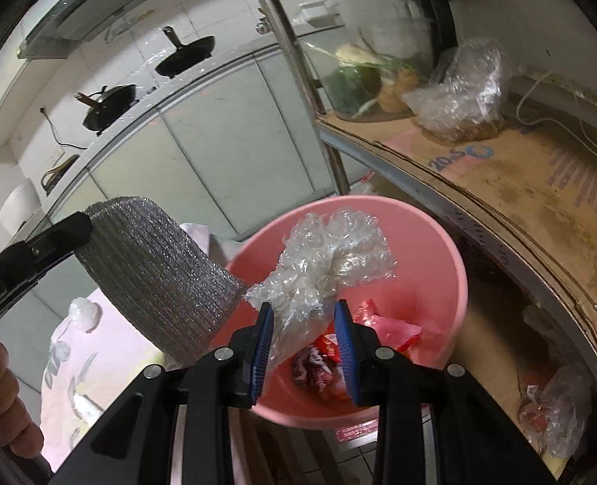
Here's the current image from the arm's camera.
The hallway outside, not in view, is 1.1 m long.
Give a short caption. Gripper holding plastic over a tub
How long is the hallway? The hallway is 1.1 m long.
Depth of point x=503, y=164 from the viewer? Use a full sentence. Point x=503, y=164 sits 15.6 cm from the camera.
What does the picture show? A gripper holds crumpled clear plastic over a pink tub with some wrappers in it, in a tiled room with pans and a metal shelf.
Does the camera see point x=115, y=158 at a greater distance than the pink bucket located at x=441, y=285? yes
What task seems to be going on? Putting plastic waste in a bin
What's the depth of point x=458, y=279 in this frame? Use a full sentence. The camera's distance to point x=458, y=279 comes out to 14.1 cm.
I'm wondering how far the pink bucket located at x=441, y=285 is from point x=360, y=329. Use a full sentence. Point x=360, y=329 and the pink bucket located at x=441, y=285 are 13.0 cm apart.
